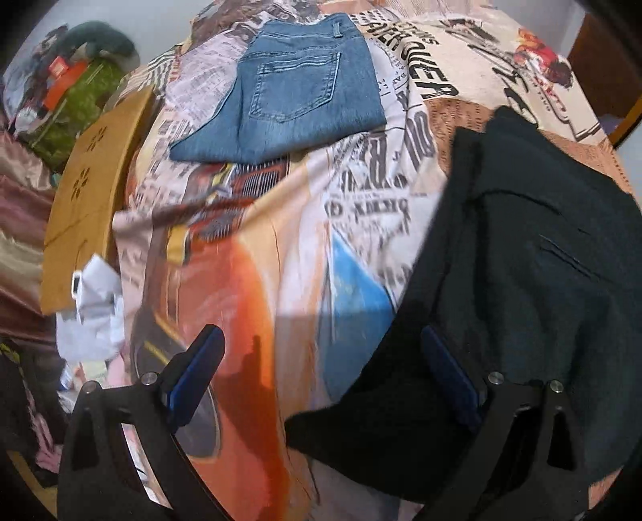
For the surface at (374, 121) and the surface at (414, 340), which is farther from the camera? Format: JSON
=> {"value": "surface at (374, 121)"}
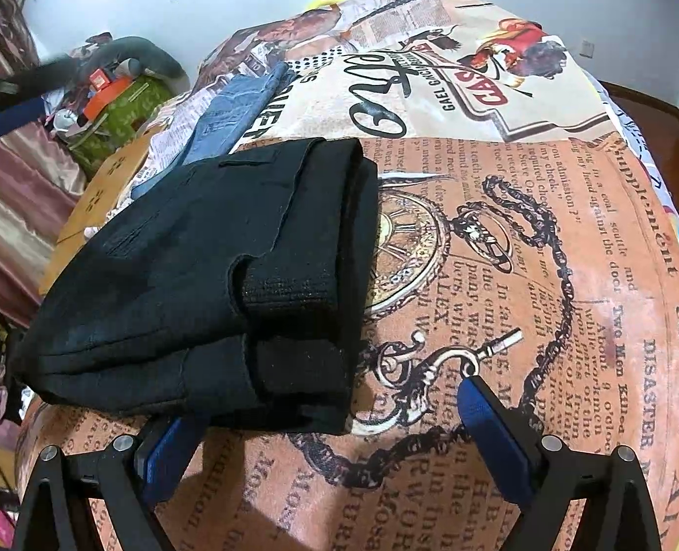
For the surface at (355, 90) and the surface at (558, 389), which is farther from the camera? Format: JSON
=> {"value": "surface at (355, 90)"}
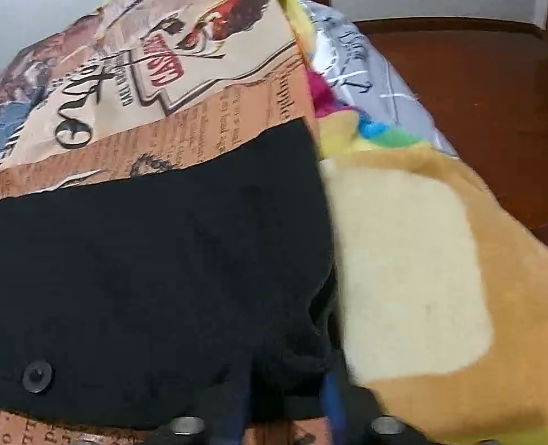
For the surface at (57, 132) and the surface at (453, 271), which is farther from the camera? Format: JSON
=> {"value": "surface at (57, 132)"}
